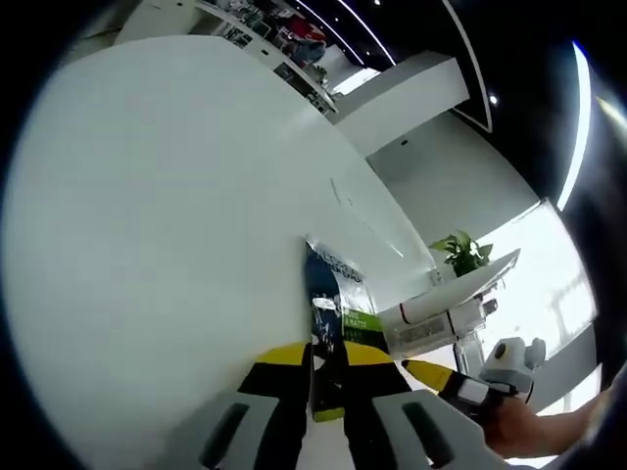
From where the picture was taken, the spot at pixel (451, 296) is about 18.6cm away.
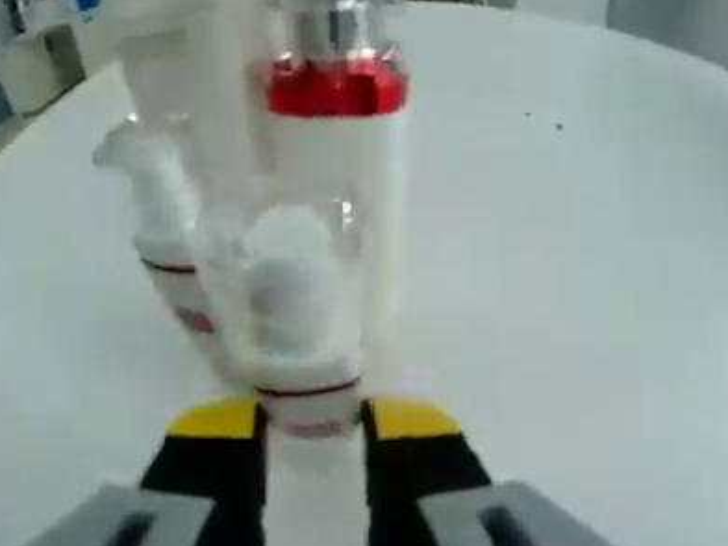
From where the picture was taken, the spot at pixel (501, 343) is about 18.0cm away.
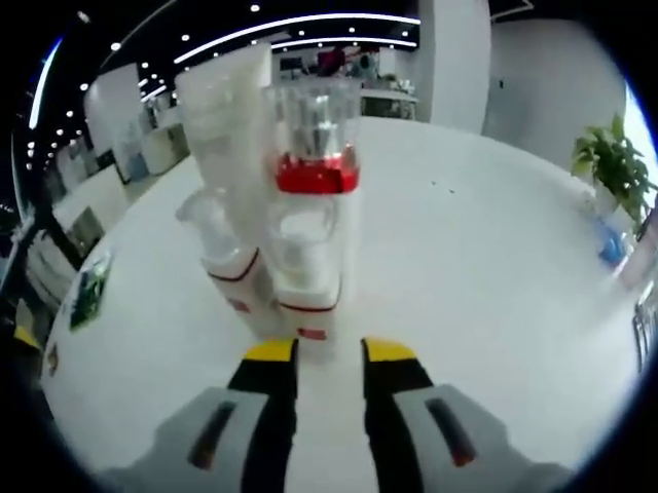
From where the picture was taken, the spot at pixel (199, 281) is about 20.0cm away.
